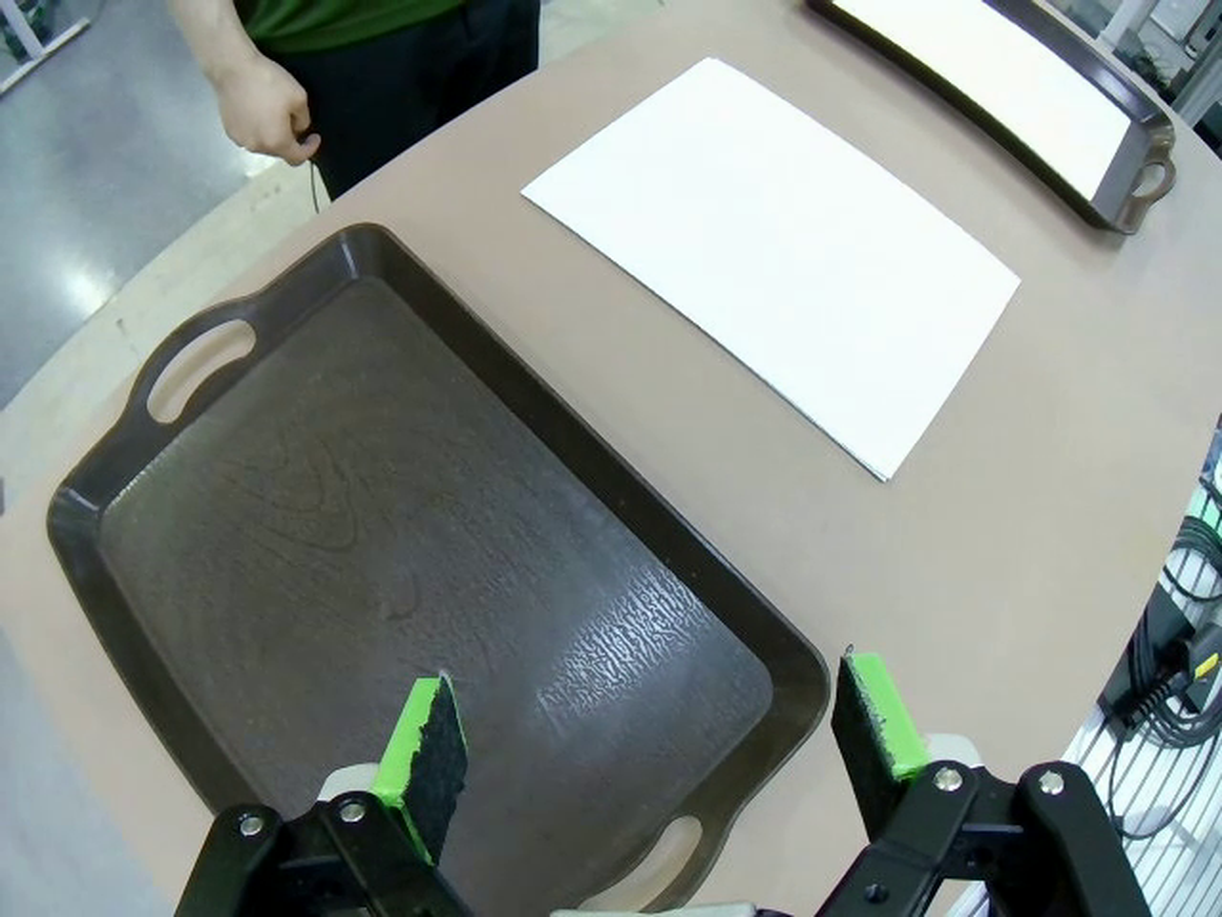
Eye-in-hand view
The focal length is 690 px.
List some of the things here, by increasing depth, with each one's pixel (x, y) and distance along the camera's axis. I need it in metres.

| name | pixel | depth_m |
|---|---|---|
| dark brown tray | [331, 488] | 0.363 |
| white paper sheet | [821, 272] | 0.426 |
| black cable | [1150, 705] | 0.460 |
| dark brown tray | [1117, 205] | 0.471 |
| white paper sheet | [1012, 75] | 0.513 |

